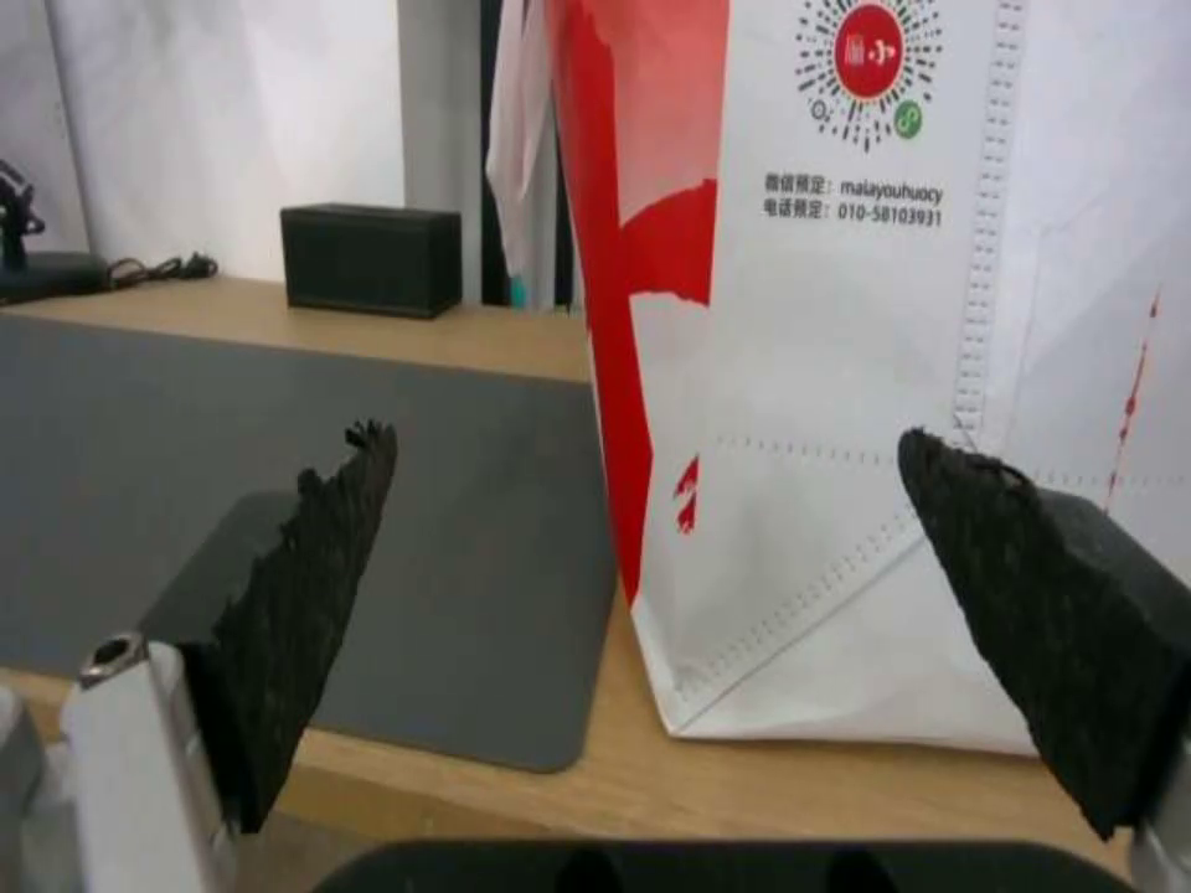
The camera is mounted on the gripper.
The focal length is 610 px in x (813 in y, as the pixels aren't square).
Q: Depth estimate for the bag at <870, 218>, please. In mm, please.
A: 197 mm
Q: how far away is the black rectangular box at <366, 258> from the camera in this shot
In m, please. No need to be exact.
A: 0.77 m
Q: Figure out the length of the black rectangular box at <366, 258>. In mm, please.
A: 225 mm
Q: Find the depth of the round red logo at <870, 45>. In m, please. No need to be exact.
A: 0.19 m
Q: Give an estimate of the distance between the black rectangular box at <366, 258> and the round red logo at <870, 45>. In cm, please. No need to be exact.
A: 70 cm
